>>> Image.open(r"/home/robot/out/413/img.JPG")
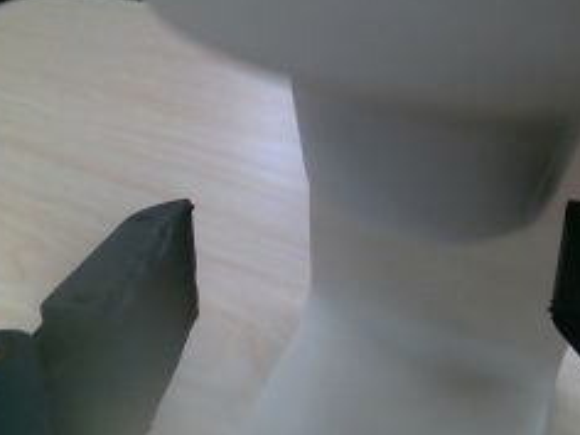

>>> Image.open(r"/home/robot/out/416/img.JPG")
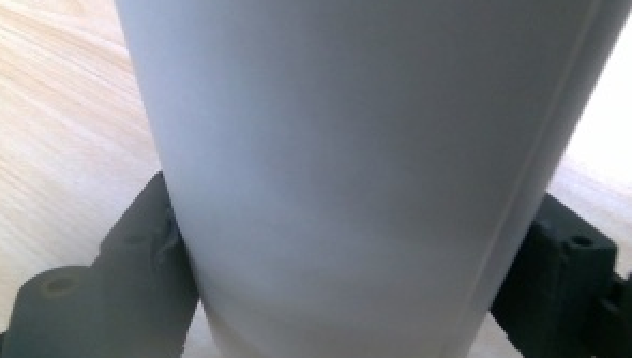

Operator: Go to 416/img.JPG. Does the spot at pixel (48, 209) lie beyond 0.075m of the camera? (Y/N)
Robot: Y
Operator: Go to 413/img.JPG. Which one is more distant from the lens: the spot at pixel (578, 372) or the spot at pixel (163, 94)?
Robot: The spot at pixel (163, 94)
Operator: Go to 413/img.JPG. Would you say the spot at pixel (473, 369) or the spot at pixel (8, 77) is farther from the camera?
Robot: The spot at pixel (8, 77)
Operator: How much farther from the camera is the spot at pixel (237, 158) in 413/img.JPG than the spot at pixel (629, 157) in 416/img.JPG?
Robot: 0.175m
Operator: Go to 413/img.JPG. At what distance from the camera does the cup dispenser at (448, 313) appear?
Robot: 0.211m
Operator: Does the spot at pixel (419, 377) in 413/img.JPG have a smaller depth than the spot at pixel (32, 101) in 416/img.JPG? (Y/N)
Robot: N
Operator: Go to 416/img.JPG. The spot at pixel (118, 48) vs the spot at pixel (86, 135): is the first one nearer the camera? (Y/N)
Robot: N
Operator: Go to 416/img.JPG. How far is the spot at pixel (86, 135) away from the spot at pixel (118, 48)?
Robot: 0.053m
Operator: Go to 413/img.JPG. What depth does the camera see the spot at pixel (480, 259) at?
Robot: 0.191m
